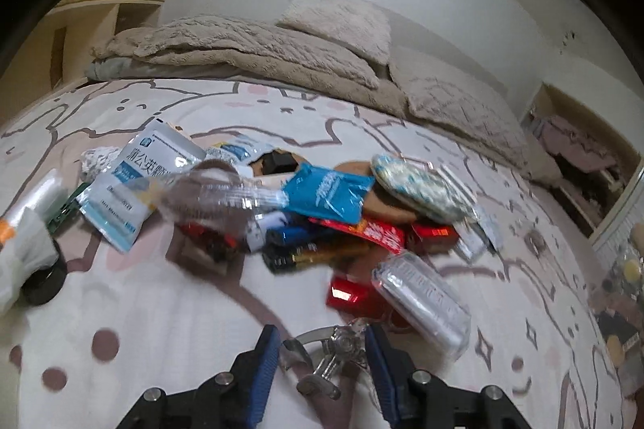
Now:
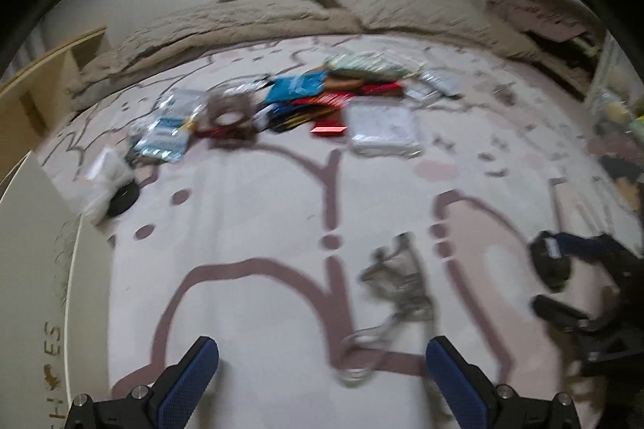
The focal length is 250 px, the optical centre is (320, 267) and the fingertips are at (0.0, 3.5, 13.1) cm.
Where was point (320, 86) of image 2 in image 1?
[359, 205]
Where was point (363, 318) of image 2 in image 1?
out of view
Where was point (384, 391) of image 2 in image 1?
out of view
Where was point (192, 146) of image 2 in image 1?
[148, 232]
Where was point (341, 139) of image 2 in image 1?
[367, 321]
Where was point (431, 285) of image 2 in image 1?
out of view
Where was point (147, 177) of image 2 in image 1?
[79, 258]
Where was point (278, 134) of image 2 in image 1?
[276, 276]
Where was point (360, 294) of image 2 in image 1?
out of view
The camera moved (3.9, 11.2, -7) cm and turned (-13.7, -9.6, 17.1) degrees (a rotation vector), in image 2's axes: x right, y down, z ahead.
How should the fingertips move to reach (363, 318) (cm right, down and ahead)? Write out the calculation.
Match in image 1: out of view, so can't triangulate
Depth ≈ 13.8 cm
Right of the camera ≈ 2.5 cm
Down from the camera ≈ 2.9 cm
Offset = (right, down, depth) - fingertips = (2.5, 2.9, 13.8) - (0.0, 3.5, 13.1) = (2.5, -0.6, 0.7) cm
Would the fingertips close on that exact spot? maybe
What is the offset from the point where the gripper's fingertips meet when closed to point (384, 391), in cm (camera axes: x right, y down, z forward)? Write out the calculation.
Match in image 1: out of view, so can't triangulate
Depth ≈ 11.7 cm
Right of the camera ≈ 3.4 cm
Down from the camera ≈ 6.6 cm
Offset = (right, down, depth) - fingertips = (3.4, 6.6, 11.7) - (0.0, 3.5, 13.1) = (3.4, 3.1, -1.4) cm
Would the fingertips close on that exact spot? no
